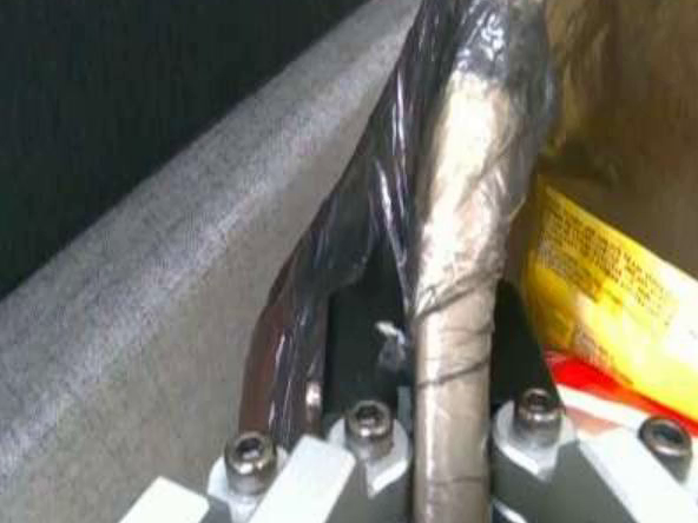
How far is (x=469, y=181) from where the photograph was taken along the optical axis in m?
0.099

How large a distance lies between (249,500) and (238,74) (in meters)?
0.200

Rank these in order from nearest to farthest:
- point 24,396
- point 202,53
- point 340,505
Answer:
point 340,505, point 24,396, point 202,53

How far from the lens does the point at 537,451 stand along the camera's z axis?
93 millimetres

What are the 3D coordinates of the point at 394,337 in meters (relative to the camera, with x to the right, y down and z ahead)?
(0.009, 0.011, 0.114)

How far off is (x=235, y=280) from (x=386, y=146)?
0.512 ft

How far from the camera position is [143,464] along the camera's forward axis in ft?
0.892

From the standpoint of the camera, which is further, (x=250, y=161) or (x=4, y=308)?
(x=250, y=161)

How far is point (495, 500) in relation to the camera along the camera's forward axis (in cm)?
9.6

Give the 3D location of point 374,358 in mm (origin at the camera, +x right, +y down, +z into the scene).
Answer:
(5, 14, 111)

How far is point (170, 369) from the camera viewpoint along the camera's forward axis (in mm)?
256

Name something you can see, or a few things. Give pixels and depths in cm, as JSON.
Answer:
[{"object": "dark bag", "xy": [469, 66], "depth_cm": 10.1}]

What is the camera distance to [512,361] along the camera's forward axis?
0.109m

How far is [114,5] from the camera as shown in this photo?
0.197 metres

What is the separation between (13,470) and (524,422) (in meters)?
0.188

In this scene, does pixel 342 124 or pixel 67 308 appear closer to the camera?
pixel 67 308

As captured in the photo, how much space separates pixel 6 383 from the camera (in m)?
0.209

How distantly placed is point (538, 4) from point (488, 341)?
45 mm
